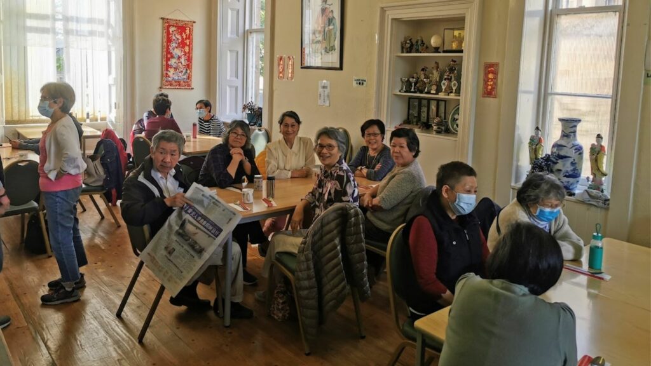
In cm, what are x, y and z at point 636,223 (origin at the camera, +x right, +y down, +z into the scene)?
(208, 27, 381)

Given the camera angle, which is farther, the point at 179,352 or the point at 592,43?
the point at 592,43

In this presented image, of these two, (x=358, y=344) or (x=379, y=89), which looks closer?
(x=358, y=344)

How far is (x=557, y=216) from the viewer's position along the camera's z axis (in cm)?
287

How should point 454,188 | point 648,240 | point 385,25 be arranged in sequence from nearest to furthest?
point 454,188, point 648,240, point 385,25

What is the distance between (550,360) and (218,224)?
1954 millimetres

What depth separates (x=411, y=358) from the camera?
10.2 ft

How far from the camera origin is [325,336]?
3.36m

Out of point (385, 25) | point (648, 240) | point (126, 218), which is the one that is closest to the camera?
point (126, 218)

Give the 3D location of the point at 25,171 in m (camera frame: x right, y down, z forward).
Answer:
(-2.26, -0.09, 4.30)

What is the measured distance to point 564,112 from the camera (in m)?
4.50

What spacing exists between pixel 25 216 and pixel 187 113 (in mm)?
3178

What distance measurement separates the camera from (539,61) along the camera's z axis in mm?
4570

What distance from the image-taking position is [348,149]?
6.04 meters

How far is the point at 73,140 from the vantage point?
3500 mm

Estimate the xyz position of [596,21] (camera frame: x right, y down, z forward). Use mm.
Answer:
(2001, -1197, 4223)

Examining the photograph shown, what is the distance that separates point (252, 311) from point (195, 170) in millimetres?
1217

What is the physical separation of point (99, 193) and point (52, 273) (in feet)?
3.79

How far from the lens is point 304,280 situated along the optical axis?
9.73 feet

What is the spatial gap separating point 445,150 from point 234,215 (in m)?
2.68

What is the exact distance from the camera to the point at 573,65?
4.41 meters

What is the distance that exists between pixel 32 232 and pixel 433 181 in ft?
11.4

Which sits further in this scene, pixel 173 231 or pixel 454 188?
pixel 173 231
